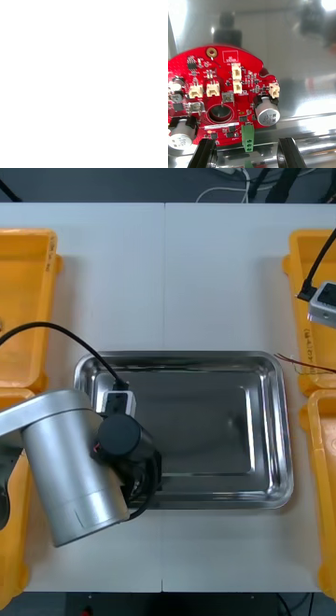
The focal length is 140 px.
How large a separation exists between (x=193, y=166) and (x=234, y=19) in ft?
0.314

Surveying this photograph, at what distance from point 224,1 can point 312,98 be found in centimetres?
10.7

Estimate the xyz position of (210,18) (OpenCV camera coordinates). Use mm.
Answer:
(-29, -45, 93)

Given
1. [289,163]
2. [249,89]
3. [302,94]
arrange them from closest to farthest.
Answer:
[289,163]
[249,89]
[302,94]

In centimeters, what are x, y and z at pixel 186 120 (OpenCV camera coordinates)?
(-4.8, 2.7, 10.0)

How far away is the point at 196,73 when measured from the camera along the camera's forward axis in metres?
0.088

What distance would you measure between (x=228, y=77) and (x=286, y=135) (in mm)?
84

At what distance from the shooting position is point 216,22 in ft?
0.308

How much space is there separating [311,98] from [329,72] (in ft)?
0.091

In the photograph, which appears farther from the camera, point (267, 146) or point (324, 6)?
point (267, 146)

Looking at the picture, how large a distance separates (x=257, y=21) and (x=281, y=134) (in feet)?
0.340

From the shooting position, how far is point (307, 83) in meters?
0.121

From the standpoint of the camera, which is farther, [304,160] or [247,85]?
[304,160]

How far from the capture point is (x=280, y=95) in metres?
0.120

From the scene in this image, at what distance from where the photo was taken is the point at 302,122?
0.133 m

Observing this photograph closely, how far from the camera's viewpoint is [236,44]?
0.101 meters

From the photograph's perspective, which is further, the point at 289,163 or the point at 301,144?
the point at 301,144

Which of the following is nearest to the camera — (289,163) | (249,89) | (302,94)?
(289,163)

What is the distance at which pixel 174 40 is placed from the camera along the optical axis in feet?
0.307

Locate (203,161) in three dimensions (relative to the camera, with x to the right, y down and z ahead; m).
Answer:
(-0.028, 0.045, 0.081)

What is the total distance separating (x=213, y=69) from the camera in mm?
89

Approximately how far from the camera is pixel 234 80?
9.1cm

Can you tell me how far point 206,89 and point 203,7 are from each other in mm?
56
